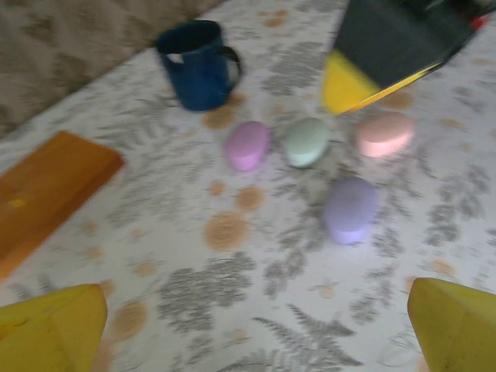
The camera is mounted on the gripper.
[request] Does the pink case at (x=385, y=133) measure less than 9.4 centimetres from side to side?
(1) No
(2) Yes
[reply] (2) Yes
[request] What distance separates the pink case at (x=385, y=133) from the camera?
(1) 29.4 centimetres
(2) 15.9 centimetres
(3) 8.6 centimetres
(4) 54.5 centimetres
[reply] (1) 29.4 centimetres
